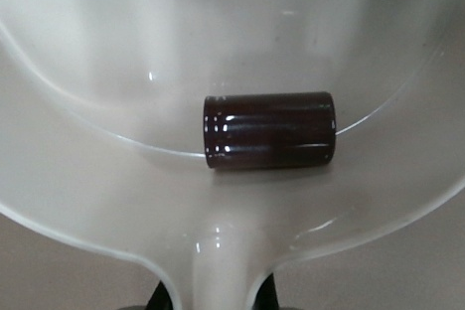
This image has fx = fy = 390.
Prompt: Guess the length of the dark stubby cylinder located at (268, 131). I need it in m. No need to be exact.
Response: I'd guess 0.06 meters.

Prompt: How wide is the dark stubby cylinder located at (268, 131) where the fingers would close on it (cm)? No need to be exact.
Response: It's about 3 centimeters across.

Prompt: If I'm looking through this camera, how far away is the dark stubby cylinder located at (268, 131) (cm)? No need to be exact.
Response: It's about 16 centimeters away.

